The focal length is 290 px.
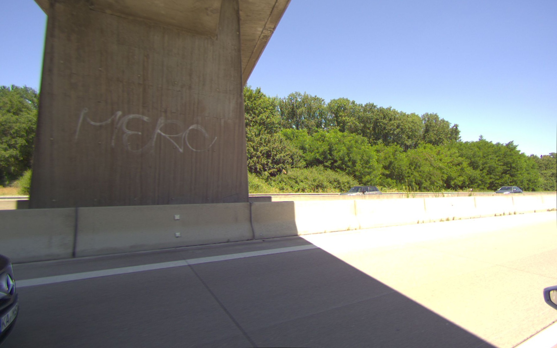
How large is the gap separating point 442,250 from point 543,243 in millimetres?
3112

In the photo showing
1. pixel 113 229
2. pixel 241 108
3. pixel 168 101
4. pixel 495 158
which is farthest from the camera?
pixel 495 158

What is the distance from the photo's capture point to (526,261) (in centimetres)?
529

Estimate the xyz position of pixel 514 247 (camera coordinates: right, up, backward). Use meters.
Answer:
(5.12, -1.51, -6.25)

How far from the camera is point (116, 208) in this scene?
5622 millimetres

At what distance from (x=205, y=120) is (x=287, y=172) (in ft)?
92.6

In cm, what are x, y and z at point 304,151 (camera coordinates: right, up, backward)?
(382, 386, -4645)

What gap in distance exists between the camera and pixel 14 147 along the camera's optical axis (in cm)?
5182

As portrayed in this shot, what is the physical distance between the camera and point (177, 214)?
20.3 feet

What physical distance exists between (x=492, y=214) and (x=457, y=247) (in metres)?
7.95

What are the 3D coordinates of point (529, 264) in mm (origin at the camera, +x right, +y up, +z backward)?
(4398, -1507, -5044)

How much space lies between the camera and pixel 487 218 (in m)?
10.9

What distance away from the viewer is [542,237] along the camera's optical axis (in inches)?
295

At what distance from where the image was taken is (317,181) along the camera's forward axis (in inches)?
1430

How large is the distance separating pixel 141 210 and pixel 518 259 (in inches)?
291

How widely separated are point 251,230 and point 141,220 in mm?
2429

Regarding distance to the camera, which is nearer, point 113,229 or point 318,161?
point 113,229

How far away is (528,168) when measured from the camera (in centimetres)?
7170

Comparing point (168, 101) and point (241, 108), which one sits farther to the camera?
point (241, 108)

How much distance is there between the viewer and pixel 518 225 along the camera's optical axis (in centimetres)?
949

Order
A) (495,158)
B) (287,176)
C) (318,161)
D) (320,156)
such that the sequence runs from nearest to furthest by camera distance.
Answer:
(287,176)
(318,161)
(320,156)
(495,158)

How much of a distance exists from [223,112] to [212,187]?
6.37 ft

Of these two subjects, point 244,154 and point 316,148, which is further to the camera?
point 316,148
